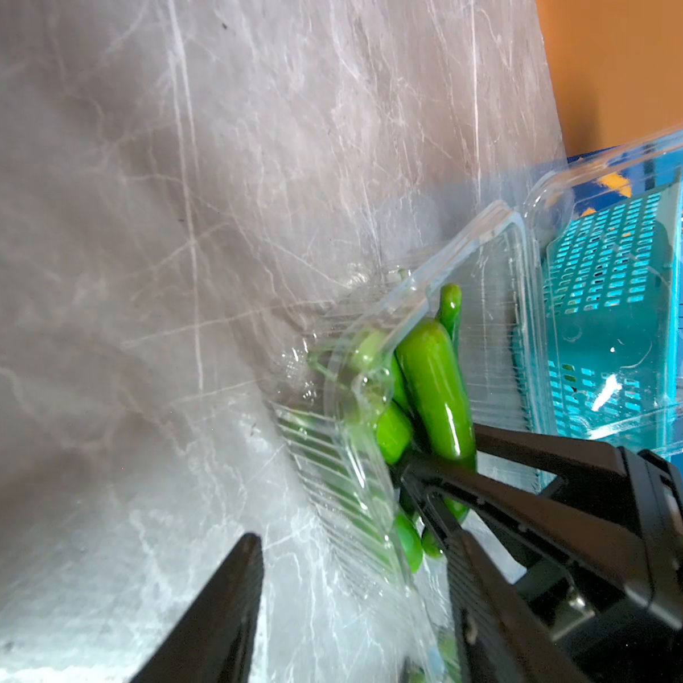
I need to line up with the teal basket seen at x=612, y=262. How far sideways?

Maybe 19.6 cm right.

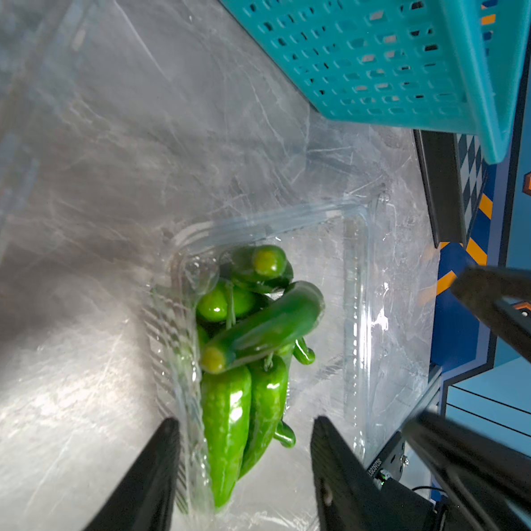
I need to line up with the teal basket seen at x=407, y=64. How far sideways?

Maybe 7.0 cm right.

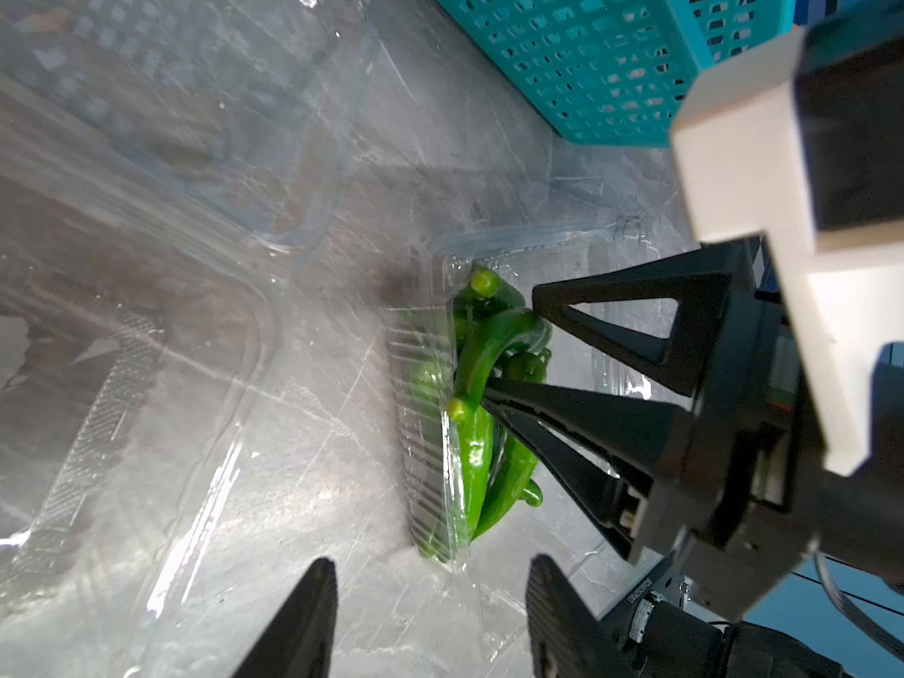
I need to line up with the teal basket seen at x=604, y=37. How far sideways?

Maybe 7.1 cm right.

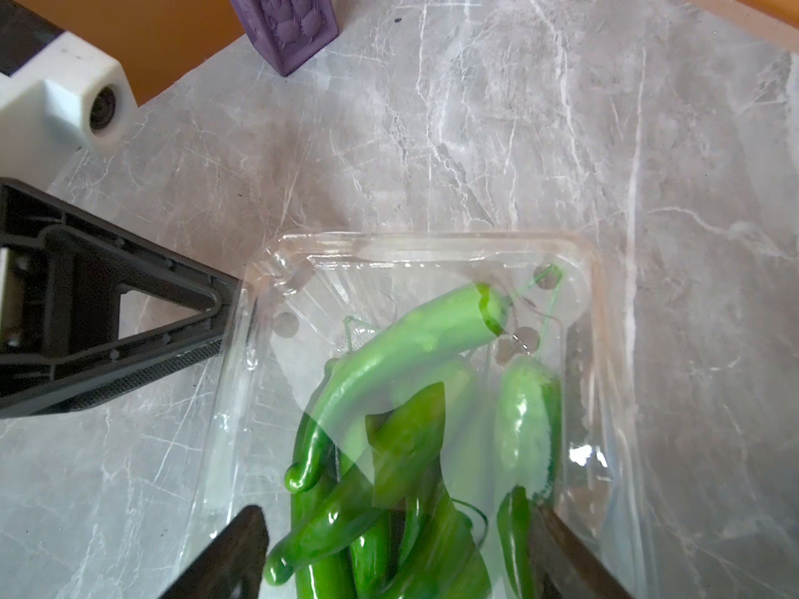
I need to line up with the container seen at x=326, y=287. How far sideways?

Maybe 4.0 cm left.

